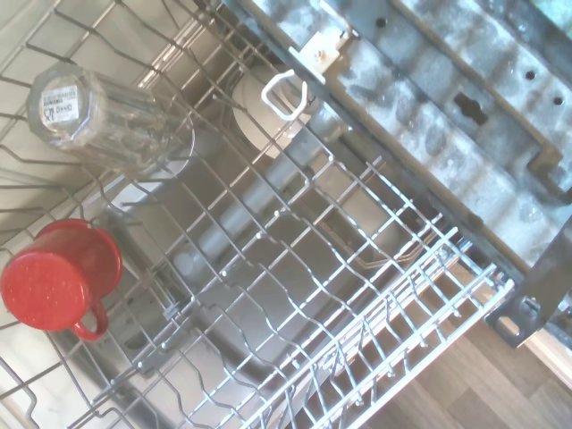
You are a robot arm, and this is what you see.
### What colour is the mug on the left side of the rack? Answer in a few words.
It is red.

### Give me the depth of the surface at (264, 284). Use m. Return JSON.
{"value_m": 0.557}

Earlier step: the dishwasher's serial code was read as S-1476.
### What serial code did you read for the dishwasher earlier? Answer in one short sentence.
The serial code was S-1476.

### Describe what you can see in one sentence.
A mug and a clear glass with a label sit upside down in a wire dishwasher rack, with a metal mechanism at the upper right and a wood-look floor at the lower right.

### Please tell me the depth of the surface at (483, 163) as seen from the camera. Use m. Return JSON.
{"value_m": 0.281}

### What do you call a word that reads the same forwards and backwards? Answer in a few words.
A palindrome

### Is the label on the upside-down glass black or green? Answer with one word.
White

